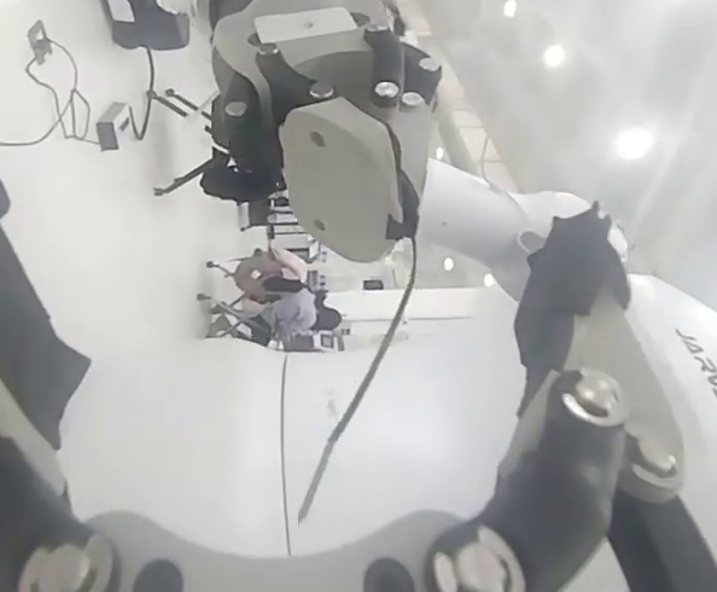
Pixel x=701, y=10 — depth?
a) 185 centimetres
b) 275 centimetres
c) 409 centimetres
c
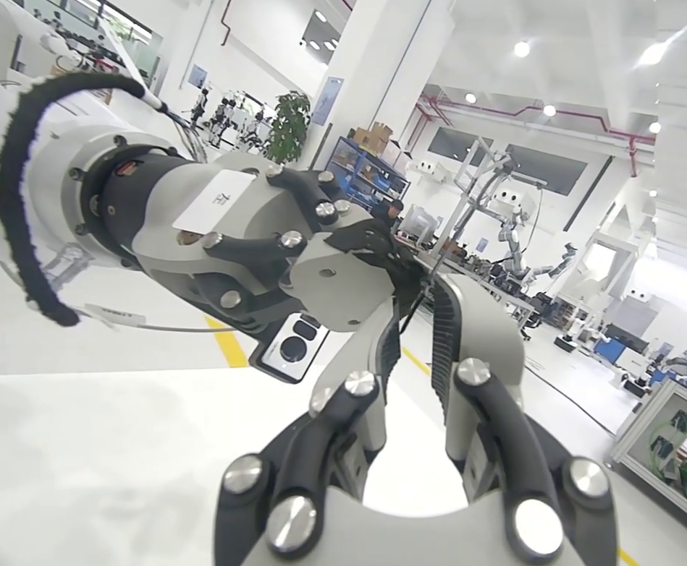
Pixel x=47, y=473 — depth?
a) 32 centimetres
b) 22 centimetres
a
